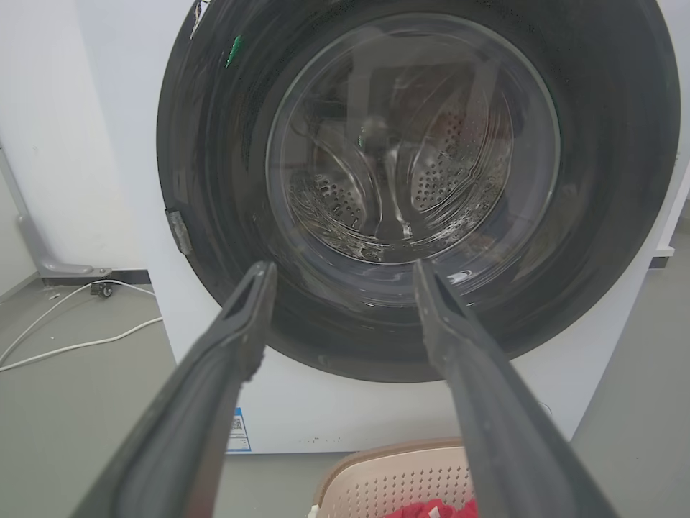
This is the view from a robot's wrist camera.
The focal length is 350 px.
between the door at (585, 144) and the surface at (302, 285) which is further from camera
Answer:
The surface at (302, 285).
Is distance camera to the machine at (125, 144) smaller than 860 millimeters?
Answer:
Yes.
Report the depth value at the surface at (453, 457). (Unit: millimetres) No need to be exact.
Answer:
477 millimeters.
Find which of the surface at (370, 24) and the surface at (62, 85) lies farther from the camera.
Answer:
The surface at (62, 85).
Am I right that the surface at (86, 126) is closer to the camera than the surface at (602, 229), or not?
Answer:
No.
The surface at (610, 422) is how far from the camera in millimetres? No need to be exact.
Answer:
650 millimeters.
